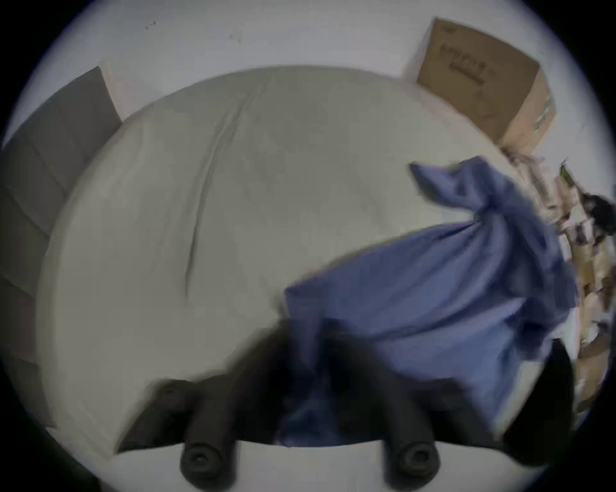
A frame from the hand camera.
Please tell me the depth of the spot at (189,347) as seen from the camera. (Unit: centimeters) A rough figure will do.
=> 9 cm
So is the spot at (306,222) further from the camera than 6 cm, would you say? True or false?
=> true
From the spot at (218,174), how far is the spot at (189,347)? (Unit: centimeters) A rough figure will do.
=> 16 cm
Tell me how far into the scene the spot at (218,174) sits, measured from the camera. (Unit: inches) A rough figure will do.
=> 6 in
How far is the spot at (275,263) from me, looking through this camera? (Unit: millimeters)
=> 122 mm
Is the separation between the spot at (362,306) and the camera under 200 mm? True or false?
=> true
